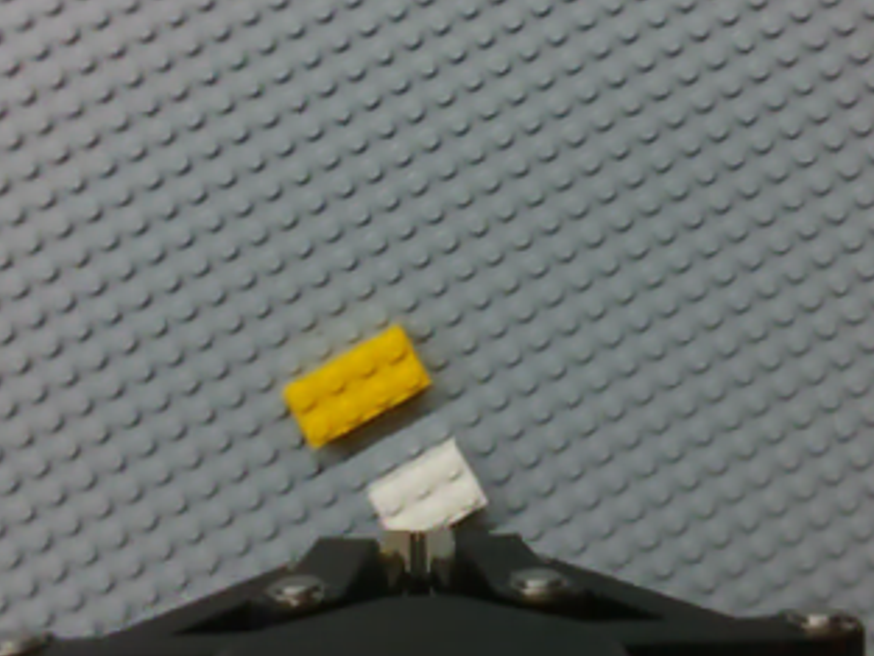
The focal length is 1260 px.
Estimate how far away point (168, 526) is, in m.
0.31
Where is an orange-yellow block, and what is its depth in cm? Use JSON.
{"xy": [372, 375], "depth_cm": 30.1}
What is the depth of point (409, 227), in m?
0.31
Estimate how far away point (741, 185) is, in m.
0.31
